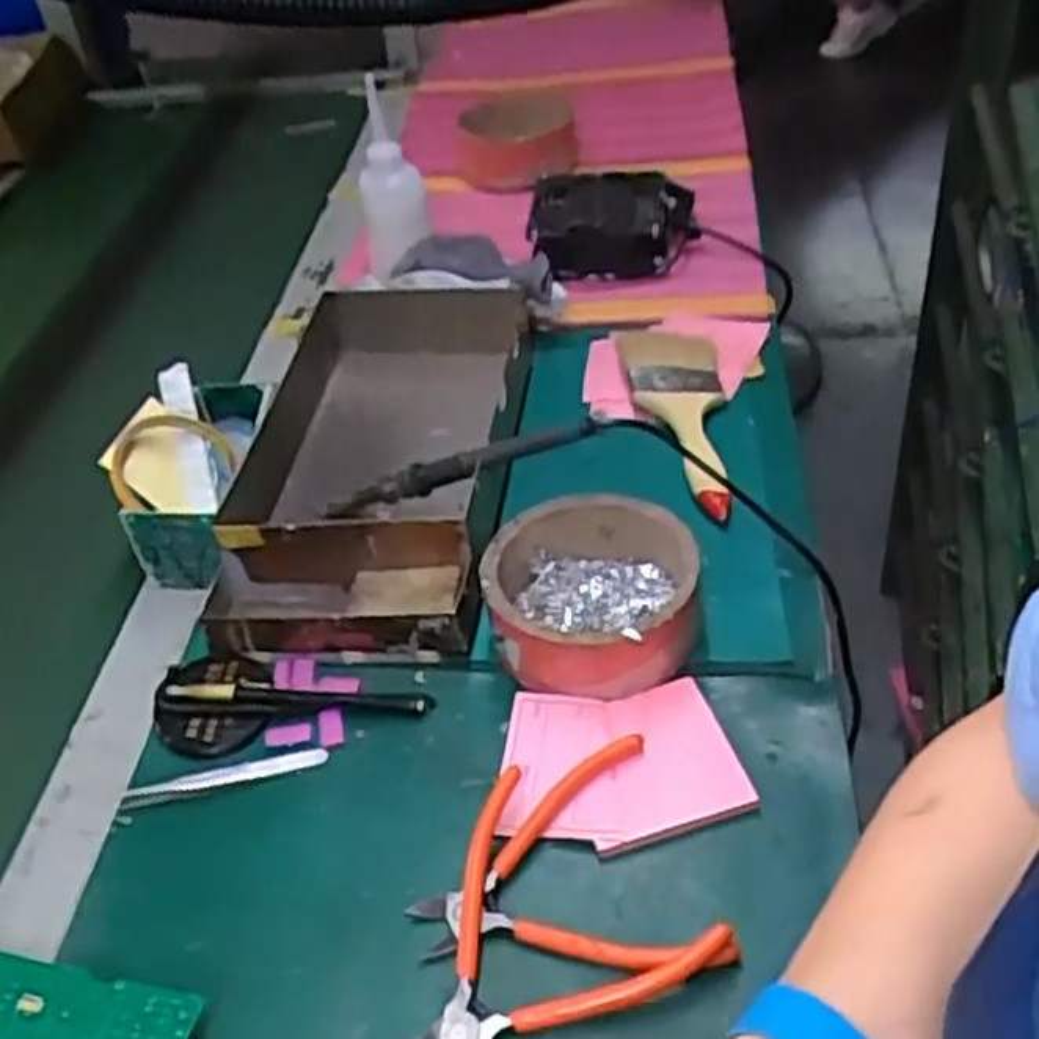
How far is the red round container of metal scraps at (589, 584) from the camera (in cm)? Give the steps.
Edges: (481, 593), (699, 593)
Real size parallel to the image plane ≈ 12.7 cm
Size in the image = 699 - 481 = 218 px
Focal length ≈ 1090 px
Distance from the camera = focal length · real size / size in the image = 1090 · 12.7 / 218 = 63.5 cm
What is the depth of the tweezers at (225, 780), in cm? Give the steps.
Edges: (121, 800), (329, 754)
Real size parallel to the image plane ≈ 11.8 cm
Size in the image = √((329 - 121)² + (800 - 754)²) = 213 px
Distance from the camera = focal length · real size / size in the image = 1090 · 11.8 / 213 = 60.4 cm
